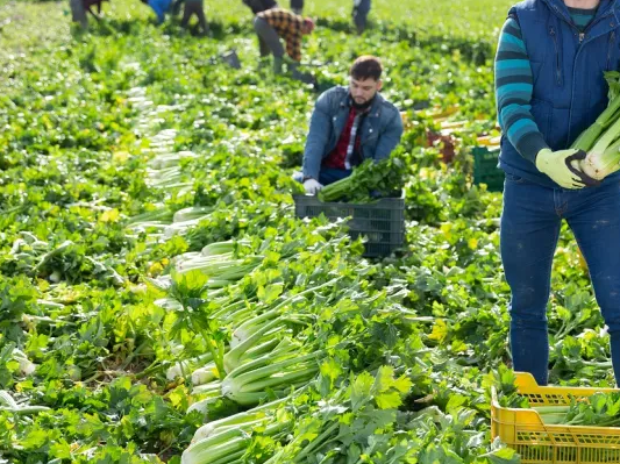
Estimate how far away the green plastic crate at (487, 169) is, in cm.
800.8
